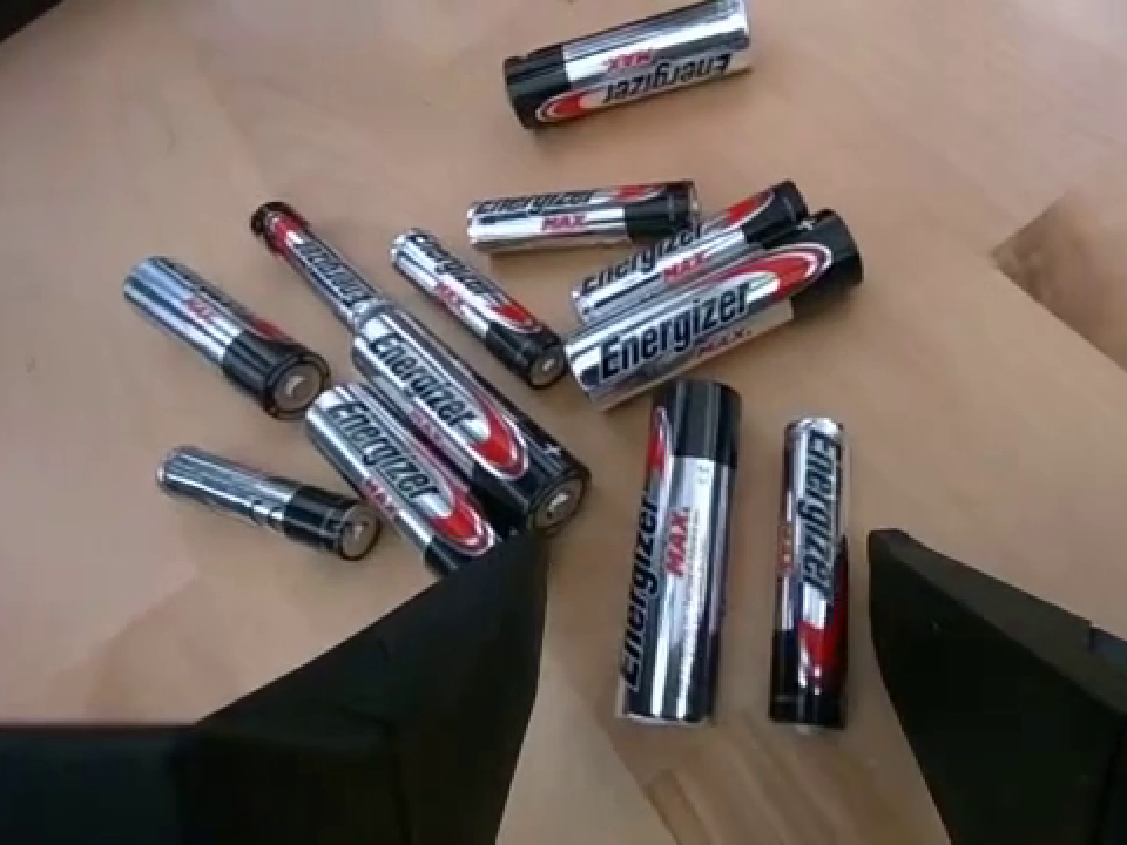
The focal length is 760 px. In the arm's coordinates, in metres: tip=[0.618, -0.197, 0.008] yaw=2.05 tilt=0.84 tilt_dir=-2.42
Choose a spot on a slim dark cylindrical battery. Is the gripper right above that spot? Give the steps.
Slim dark cylindrical battery: at (304, 512)
Going straight down, the gripper lands at: (721, 562)
Offset right in the image ≈ -0.070 m
Offset up in the image ≈ 0.013 m
Image right, in the arm's axes = (cos(yaw), sin(yaw)) = (cos(2.05), sin(2.05)) = (-0.461, 0.887)
Image up, in the arm's axes = (-sin(yaw), cos(yaw)) = (-0.887, -0.461)
Move = offset right × image right + offset up × image up = -0.070 × (-0.461, 0.887) + 0.013 × (-0.887, -0.461) = (0.021, -0.068) m
Target = tip + move = (0.618, -0.197) + (0.021, -0.068) = (0.639, -0.265) m
Distance to move = √(0.021² + (-0.068)²) = 0.071 m
Lined up (within 0.02 m)? 0.071 ≥ 0.02, so no
